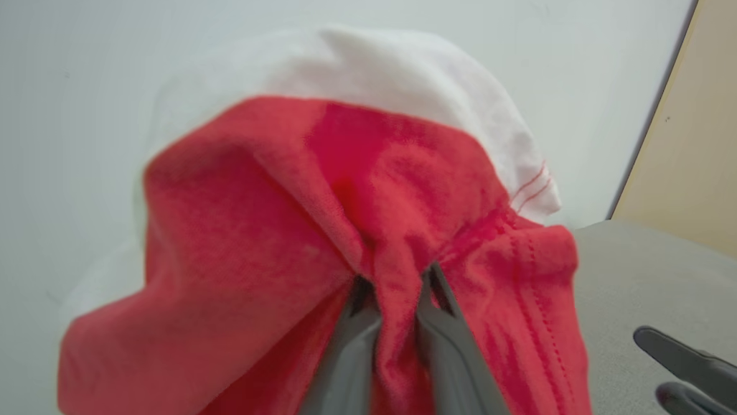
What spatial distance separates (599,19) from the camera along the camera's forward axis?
2.816ft

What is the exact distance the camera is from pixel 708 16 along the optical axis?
2.969ft

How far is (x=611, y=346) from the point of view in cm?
48.0

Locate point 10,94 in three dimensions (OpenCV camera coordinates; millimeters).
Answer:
(-327, -104, 330)

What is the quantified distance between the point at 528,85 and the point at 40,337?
95.0 cm

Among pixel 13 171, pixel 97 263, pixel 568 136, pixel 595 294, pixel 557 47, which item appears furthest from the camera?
pixel 568 136

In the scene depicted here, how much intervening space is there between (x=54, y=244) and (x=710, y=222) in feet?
4.669

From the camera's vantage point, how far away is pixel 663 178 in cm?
102.3

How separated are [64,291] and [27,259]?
2.02 inches

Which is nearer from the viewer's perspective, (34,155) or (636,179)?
(34,155)

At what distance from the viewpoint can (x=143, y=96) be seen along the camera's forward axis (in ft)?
1.293

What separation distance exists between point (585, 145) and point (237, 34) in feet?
3.432

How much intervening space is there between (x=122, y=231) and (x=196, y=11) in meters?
0.260

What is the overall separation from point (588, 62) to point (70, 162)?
3.587ft

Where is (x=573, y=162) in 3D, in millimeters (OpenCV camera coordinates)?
(634, -139, 1044)

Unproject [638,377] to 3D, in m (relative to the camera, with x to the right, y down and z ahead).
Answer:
(0.368, 0.230, 0.423)

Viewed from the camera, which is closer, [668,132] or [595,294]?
[595,294]

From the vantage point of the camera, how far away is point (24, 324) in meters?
0.380

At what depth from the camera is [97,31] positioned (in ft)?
1.171

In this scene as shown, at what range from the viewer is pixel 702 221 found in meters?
0.924

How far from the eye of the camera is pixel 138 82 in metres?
0.388

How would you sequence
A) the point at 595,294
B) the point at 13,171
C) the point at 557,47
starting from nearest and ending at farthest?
the point at 13,171
the point at 595,294
the point at 557,47
